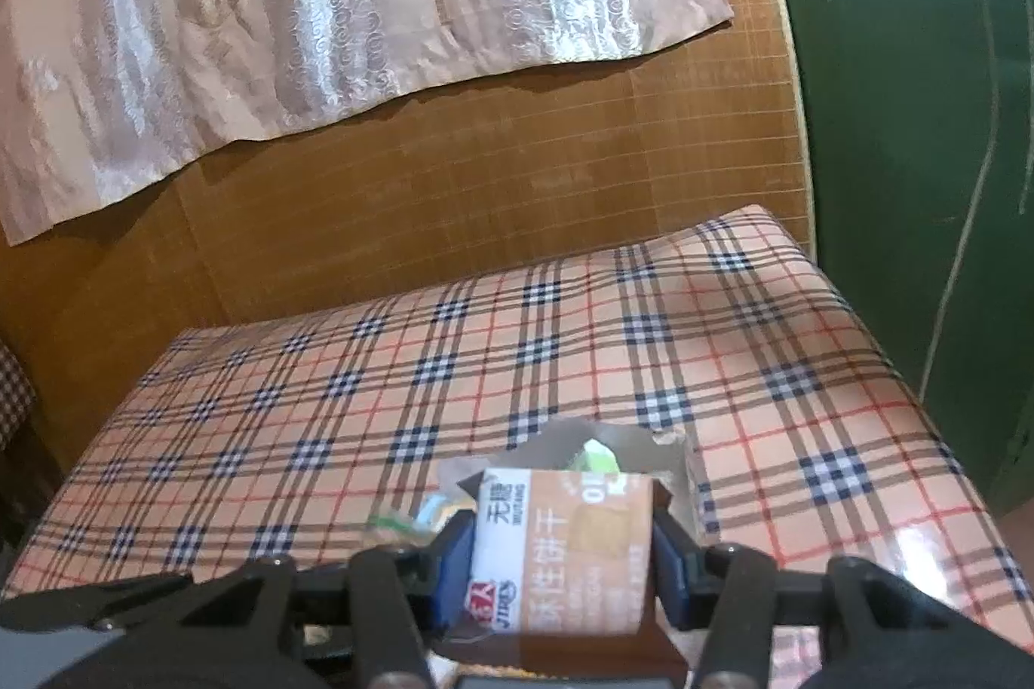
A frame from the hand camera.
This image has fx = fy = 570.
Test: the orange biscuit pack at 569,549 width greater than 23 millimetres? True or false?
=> True
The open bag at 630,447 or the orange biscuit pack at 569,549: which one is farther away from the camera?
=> The open bag
